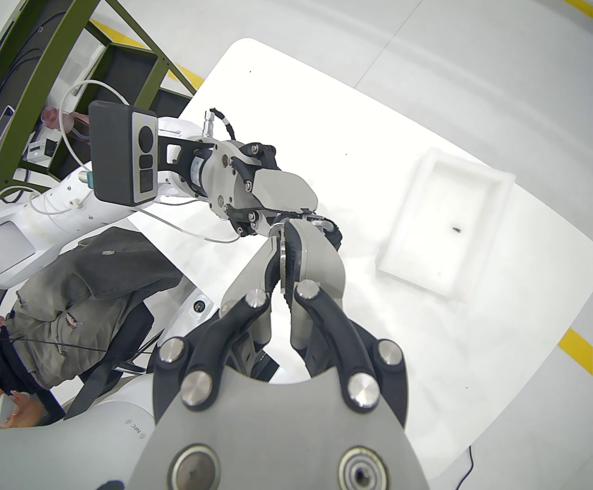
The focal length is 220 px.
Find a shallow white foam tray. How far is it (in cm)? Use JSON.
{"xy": [445, 232], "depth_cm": 41.9}
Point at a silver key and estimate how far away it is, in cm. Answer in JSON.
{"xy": [282, 260], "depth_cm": 11.1}
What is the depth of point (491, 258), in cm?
40.5
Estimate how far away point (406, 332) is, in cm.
43.3
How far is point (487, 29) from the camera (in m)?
0.985
